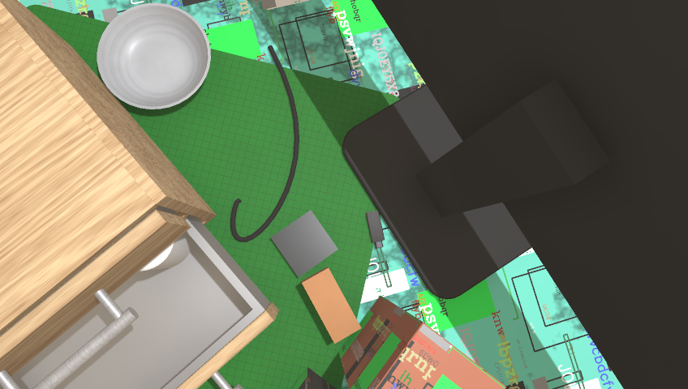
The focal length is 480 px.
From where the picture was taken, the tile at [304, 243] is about 52.0 centimeters away.
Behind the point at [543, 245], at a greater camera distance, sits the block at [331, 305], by 8.5 centimeters.
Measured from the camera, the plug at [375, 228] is 53.0 centimeters away.
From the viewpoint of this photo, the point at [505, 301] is 53.9 centimeters away.
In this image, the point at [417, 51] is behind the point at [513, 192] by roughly 7.9 centimeters.
